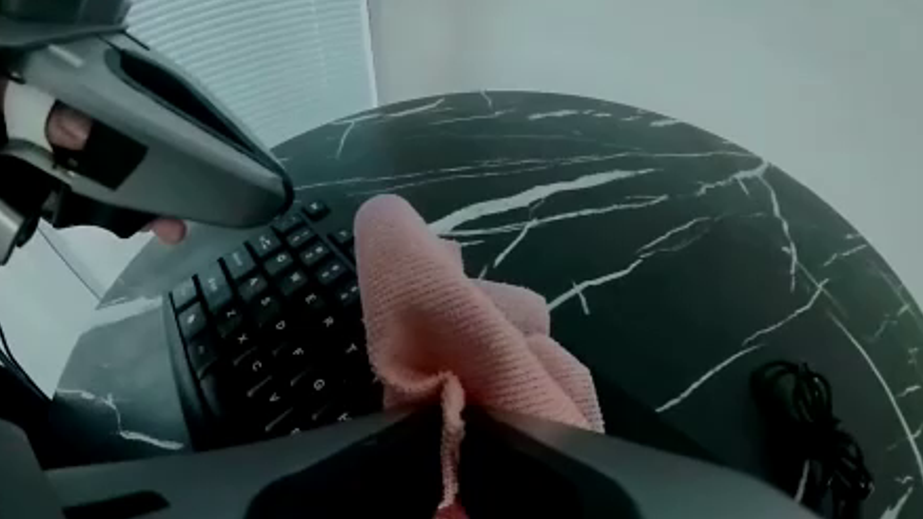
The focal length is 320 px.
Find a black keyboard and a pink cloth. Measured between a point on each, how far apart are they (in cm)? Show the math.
Black keyboard: at (272, 344), depth ~ 13.3 cm
Pink cloth: at (458, 340), depth ~ 11.2 cm
Offset across the image ~ 8.7 cm
Depth offset = 13.3 - 11.2 = 2.1 cm
Straight-line distance = sqrt(offset across the image**2 + depth offset**2) = sqrt(8.7**2 + 2.1**2) = 8.9 cm
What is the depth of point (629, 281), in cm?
18.9
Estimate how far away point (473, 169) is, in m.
0.28
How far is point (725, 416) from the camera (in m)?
0.12
